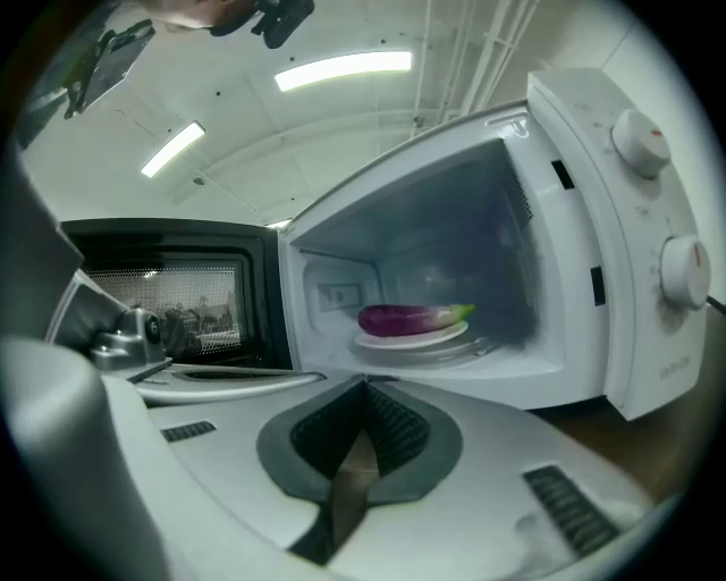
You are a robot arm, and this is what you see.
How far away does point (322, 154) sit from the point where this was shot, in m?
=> 2.43 metres
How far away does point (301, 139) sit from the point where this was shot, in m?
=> 2.07 metres
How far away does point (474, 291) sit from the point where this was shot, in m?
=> 0.31 metres
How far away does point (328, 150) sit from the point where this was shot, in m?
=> 2.36 metres
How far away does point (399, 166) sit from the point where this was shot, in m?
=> 0.14 metres
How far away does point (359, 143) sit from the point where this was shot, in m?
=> 2.30 metres
